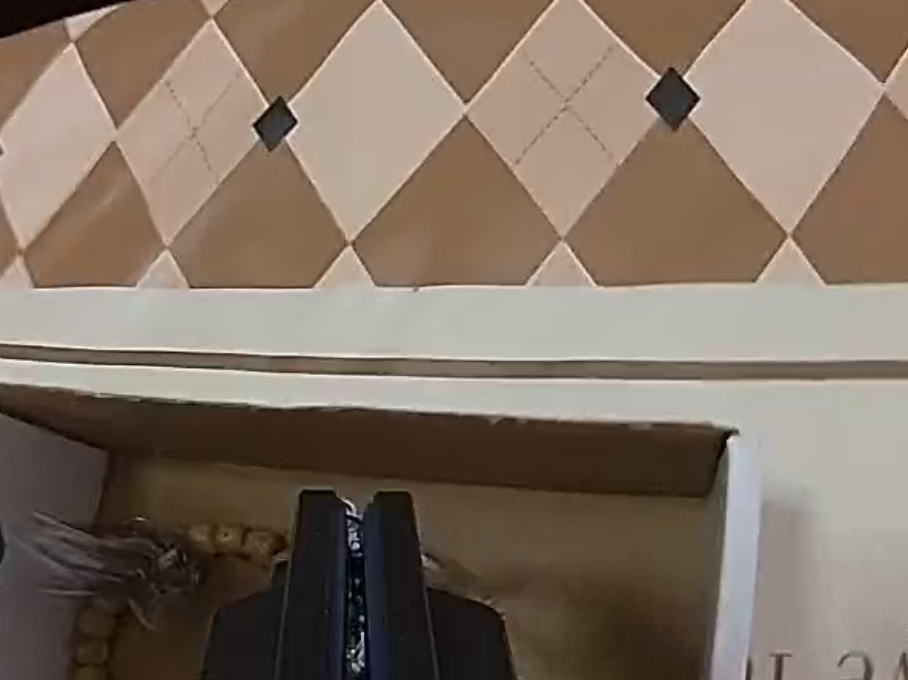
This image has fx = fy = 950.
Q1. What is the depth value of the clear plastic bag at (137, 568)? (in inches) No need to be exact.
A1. Approximately 10 in.

